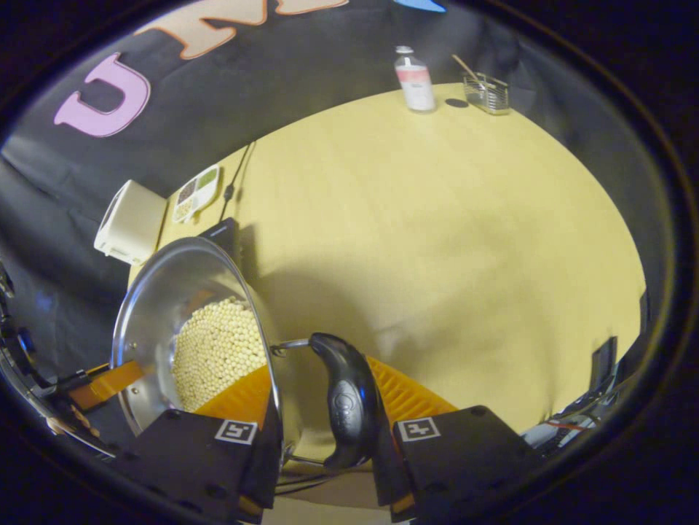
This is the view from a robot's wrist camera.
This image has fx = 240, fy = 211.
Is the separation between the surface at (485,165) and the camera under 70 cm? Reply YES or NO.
YES
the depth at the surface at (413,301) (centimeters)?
25.3 cm
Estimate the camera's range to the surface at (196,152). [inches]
17.9 in
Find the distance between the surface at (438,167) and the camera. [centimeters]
31.4 cm
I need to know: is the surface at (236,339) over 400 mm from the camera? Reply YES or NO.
NO
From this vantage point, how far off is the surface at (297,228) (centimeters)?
34.5 cm
